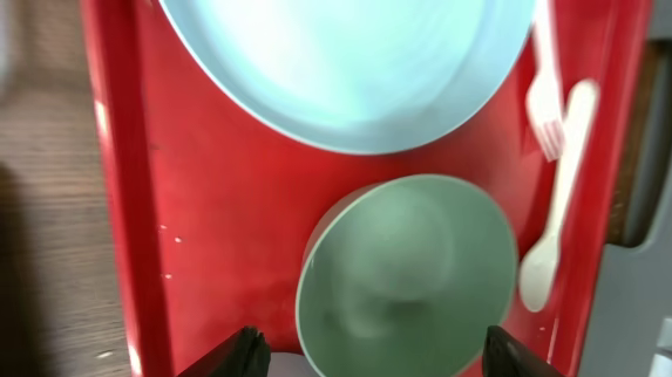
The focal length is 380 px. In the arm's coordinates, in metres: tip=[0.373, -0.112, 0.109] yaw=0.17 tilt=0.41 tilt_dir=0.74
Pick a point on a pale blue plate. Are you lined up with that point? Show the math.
Pale blue plate: pixel (341, 59)
Spot straight below the gripper: (297, 224)
Gap right in the image ≈ 0.025 m
Gap up in the image ≈ 0.085 m
Image right, in the arm's axes = (cos(yaw), sin(yaw)) = (cos(0.17), sin(0.17)) = (0.986, 0.169)
Image up, in the arm's axes = (-sin(yaw), cos(yaw)) = (-0.169, 0.986)
Move = gap right * image right + gap up * image up = 0.025 * (0.986, 0.169) + 0.085 * (-0.169, 0.986) = (0.010, 0.088) m
Target = tip + move = (0.373, -0.112) + (0.010, 0.088) = (0.383, -0.024) m
Distance to move = sqrt(0.010^2 + 0.088^2) = 0.089 m
Lined up (within 0.02 m)? 0.089 >= 0.02, so no
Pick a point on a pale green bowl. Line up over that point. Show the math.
Pale green bowl: pixel (407, 285)
Spot straight below the gripper: (297, 224)
Gap right in the image ≈ 0.066 m
Gap up in the image ≈ -0.045 m
Image right, in the arm's axes = (cos(yaw), sin(yaw)) = (cos(0.17), sin(0.17)) = (0.986, 0.169)
Image up, in the arm's axes = (-sin(yaw), cos(yaw)) = (-0.169, 0.986)
Move = gap right * image right + gap up * image up = 0.066 * (0.986, 0.169) + (-0.045) * (-0.169, 0.986) = (0.073, -0.033) m
Target = tip + move = (0.373, -0.112) + (0.073, -0.033) = (0.446, -0.145) m
Distance to move = sqrt(0.073^2 + (-0.033)^2) = 0.080 m
Lined up before the move (within 0.02 m)? 0.080 >= 0.02, so no
